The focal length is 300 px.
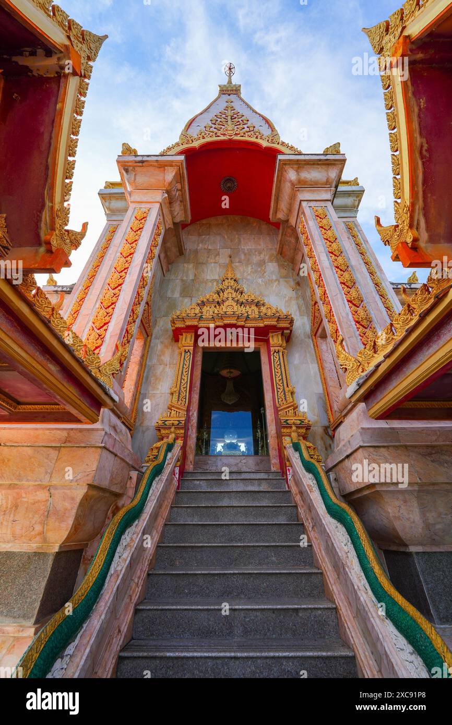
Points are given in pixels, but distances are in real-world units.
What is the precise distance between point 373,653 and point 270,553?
1343mm

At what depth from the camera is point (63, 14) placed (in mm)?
2623

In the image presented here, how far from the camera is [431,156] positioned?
286 centimetres

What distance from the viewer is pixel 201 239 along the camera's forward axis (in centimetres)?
863

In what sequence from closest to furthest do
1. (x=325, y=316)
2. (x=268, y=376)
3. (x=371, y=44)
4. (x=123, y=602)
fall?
1. (x=123, y=602)
2. (x=371, y=44)
3. (x=325, y=316)
4. (x=268, y=376)

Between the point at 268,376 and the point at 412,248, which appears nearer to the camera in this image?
the point at 412,248

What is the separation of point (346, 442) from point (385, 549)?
1.22 m

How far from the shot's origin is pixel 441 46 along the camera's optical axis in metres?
2.68

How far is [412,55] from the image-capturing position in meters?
2.71

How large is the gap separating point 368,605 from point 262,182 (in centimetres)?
865

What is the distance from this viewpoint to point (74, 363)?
2.55 meters

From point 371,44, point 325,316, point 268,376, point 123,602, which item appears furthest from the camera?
point 268,376

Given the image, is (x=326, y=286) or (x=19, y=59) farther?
(x=326, y=286)

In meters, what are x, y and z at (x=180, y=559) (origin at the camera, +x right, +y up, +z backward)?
(-0.48, -2.12, -3.23)

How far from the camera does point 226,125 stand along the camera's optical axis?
782 centimetres

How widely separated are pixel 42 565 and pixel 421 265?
15.1ft

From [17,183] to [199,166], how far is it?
597cm

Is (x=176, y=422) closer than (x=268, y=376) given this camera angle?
Yes

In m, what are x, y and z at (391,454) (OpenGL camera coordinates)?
(1.75, -0.97, -3.19)

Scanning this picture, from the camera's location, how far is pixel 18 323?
6.70 feet

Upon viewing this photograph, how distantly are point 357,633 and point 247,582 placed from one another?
1.03 m

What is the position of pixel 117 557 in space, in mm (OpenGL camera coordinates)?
(-946, -1702, -2631)

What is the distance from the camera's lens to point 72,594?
3.34 metres
